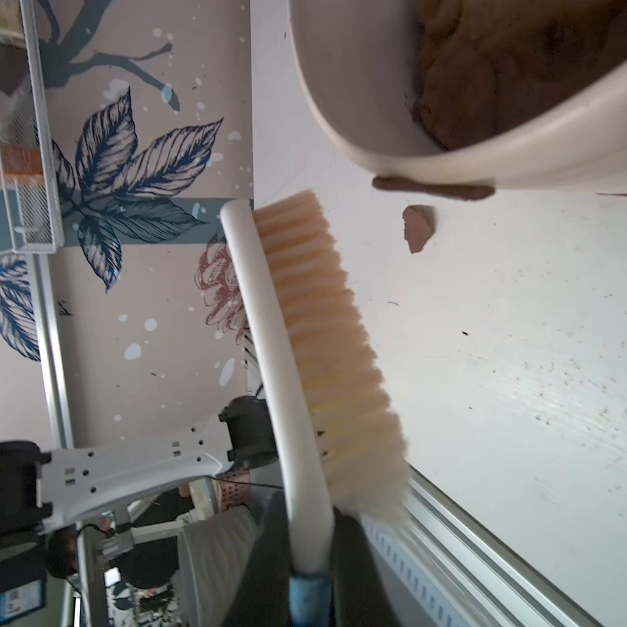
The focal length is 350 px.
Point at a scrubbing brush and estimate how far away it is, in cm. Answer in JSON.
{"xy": [329, 466], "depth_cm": 8.3}
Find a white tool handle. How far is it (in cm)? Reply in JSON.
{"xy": [305, 488], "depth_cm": 7.5}
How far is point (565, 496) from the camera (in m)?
0.25
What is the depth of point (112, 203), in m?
0.64
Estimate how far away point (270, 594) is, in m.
0.06
